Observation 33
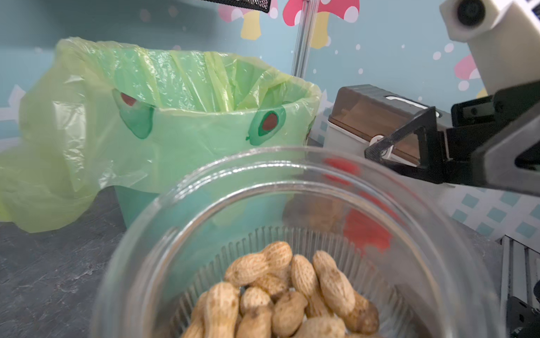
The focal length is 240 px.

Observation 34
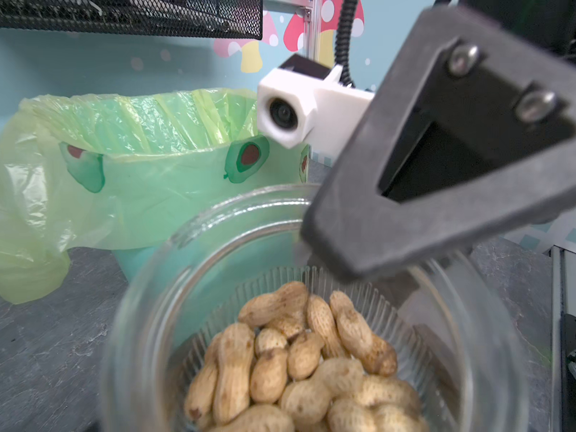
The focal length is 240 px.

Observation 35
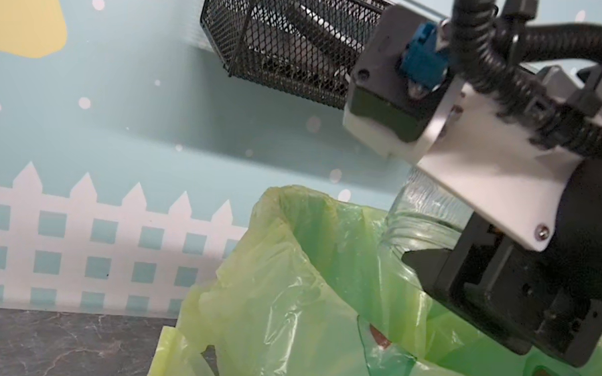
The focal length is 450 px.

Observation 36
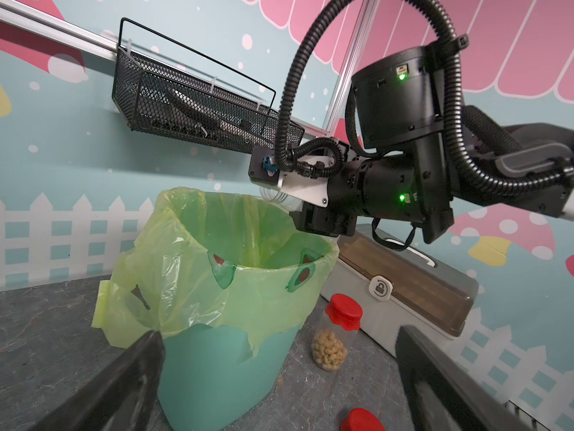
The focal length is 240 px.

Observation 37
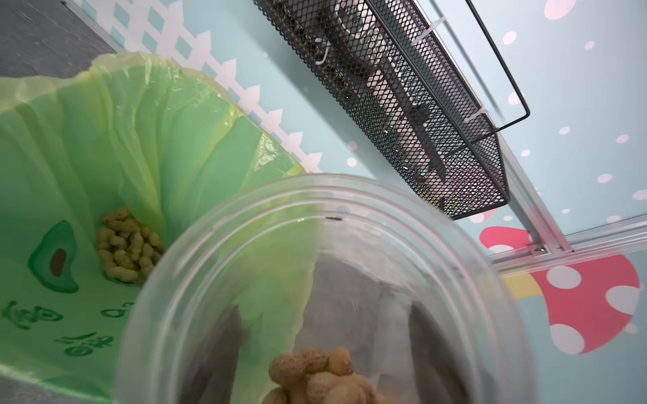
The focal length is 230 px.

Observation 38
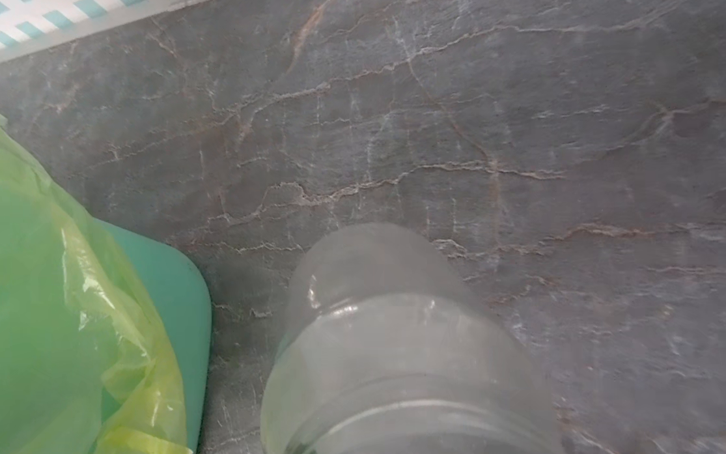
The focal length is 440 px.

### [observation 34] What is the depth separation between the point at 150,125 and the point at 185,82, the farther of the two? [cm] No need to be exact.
25 cm

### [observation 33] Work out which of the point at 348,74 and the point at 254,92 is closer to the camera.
the point at 254,92

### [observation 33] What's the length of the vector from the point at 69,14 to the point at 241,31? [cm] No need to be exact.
36 cm

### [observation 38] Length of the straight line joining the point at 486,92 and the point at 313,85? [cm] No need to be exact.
11 cm

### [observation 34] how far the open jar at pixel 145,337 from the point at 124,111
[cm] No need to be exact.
30 cm

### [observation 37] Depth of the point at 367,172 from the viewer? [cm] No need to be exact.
52 cm

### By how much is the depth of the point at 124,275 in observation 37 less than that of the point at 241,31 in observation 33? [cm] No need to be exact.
41 cm

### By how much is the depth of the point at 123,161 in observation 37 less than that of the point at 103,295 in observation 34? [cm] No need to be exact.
18 cm

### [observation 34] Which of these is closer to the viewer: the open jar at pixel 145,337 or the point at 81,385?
the open jar at pixel 145,337

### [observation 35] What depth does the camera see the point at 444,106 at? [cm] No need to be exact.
17 cm

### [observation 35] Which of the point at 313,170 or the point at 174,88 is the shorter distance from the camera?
the point at 174,88

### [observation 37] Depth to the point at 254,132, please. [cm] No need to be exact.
25 cm

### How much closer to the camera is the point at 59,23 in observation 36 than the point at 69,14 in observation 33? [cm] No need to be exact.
9 cm

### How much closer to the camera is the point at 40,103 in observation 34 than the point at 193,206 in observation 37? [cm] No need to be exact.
6 cm

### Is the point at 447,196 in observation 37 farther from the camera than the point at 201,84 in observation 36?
no

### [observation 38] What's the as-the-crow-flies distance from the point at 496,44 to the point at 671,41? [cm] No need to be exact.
7 cm

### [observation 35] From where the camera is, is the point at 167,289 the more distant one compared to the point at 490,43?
yes

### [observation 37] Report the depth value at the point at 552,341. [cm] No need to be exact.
41 cm

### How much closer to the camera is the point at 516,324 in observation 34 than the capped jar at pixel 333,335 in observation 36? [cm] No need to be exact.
13 cm

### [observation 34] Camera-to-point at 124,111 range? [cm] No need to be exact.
29 cm

